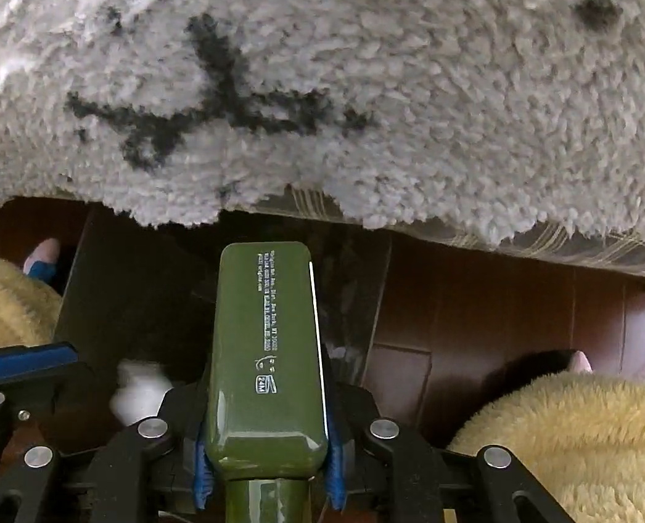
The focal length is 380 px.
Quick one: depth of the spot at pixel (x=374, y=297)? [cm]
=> 18.8 cm
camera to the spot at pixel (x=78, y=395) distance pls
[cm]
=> 12.9 cm
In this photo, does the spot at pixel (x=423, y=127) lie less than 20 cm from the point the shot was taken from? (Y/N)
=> Y
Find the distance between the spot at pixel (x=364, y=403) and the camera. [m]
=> 0.093 m
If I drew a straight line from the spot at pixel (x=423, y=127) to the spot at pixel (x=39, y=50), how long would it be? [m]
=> 0.109 m
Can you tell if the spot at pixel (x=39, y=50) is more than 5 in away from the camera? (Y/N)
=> N
